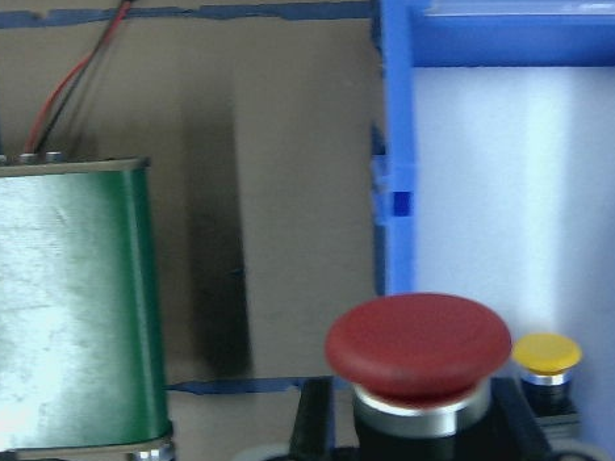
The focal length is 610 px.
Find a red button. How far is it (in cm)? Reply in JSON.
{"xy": [411, 347], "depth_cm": 13.0}
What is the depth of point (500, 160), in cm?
35.7
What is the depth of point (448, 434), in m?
0.127
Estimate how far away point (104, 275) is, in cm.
32.0
